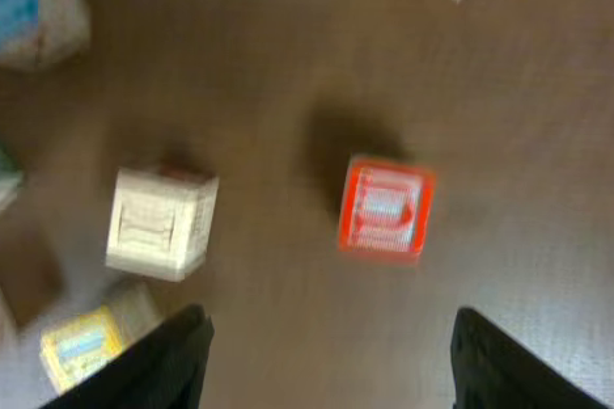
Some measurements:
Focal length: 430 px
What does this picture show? A blurry view from above of several small blocks scattered on a brown surface, with two dark gripper fingers at the bottom edge.
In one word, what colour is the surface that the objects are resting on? Brown
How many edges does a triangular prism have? Nine edges
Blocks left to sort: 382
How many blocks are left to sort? 382 blocks
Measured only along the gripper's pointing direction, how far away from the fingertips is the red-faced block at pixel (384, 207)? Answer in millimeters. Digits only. 61
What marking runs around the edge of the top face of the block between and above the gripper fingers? A red border
